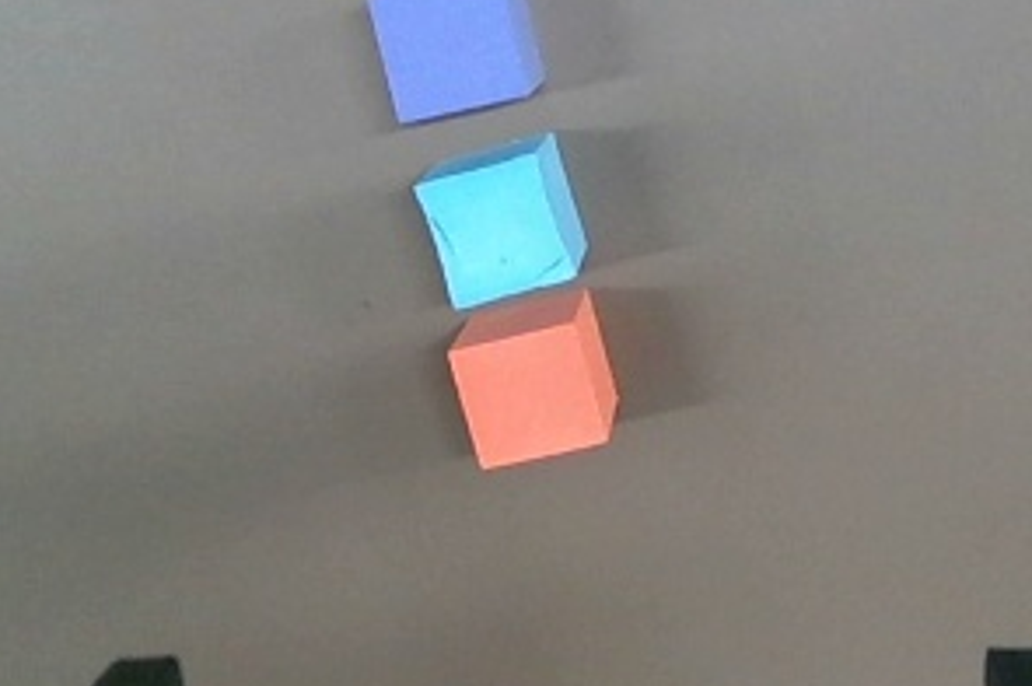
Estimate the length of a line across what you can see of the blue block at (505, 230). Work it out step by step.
Actual span ≈ 6.5 cm
Edges: (483, 154), (524, 291)
Span in pixels = √((524 − 483)² + (291 − 154)²) = 143 px
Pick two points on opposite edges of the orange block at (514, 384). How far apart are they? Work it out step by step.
Actual span ≈ 7.0 cm
Edges: (463, 399), (608, 358)
Span in pixels = √((608 − 463)² + (399 − 358)²) = 151 px
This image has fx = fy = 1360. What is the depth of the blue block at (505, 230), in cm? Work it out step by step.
Distance = focal length × actual span / span in pixels = 1360 × 6.5 / 143 = 61.8 cm
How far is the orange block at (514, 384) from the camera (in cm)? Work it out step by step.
Distance = focal length × actual span / span in pixels = 1360 × 7.0 / 151 = 63.0 cm
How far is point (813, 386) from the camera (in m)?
0.68
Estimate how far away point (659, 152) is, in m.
0.66
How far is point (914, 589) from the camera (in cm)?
70.4
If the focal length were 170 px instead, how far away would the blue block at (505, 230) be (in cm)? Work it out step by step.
Distance = focal length × actual span / span in pixels = 170 × 6.5 / 143 = 7.7 cm
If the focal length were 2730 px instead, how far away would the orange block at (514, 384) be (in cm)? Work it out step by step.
Distance = focal length × actual span / span in pixels = 2730 × 7.0 / 151 = 126.6 cm
